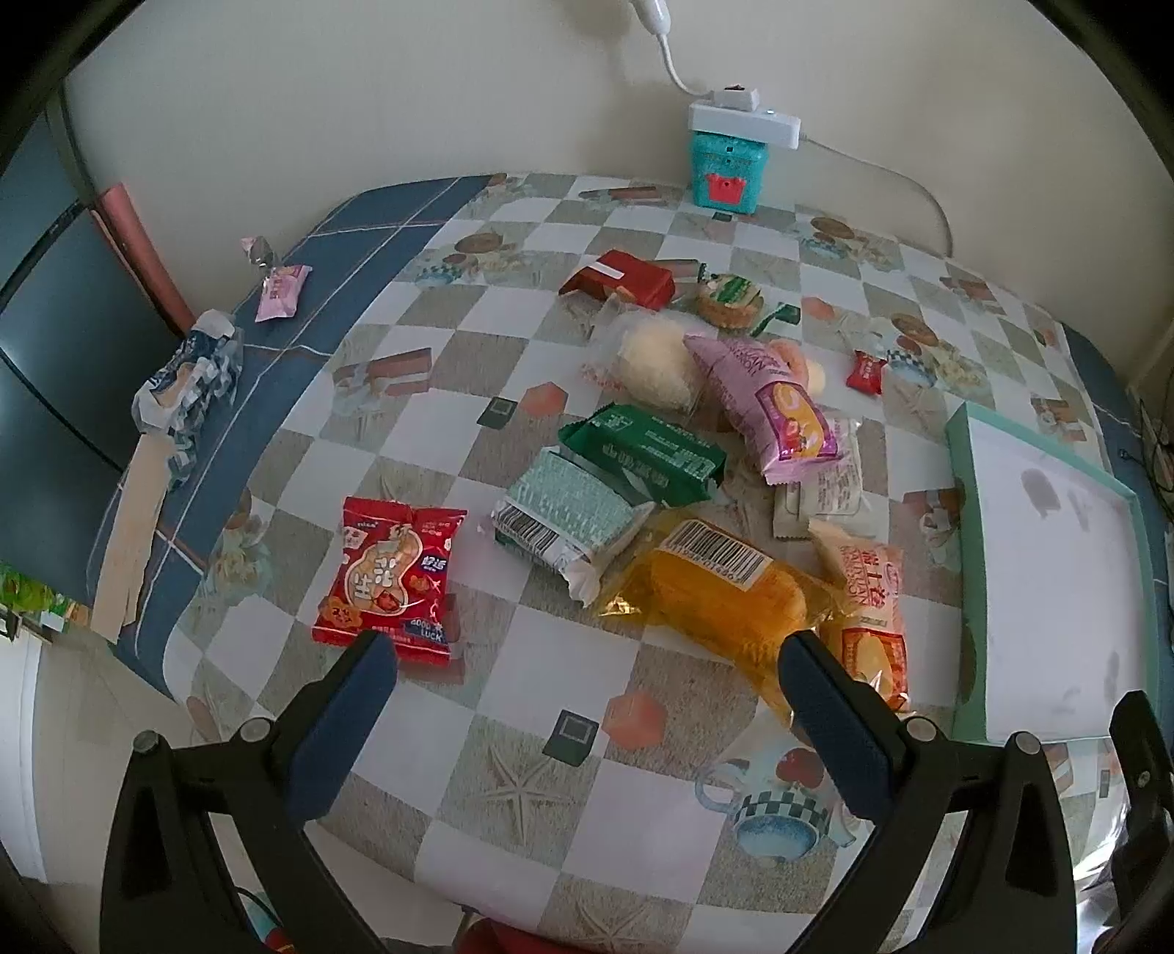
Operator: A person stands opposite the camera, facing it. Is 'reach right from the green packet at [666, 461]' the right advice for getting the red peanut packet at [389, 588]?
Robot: yes
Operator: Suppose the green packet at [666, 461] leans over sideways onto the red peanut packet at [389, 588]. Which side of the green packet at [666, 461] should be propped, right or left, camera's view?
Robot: left
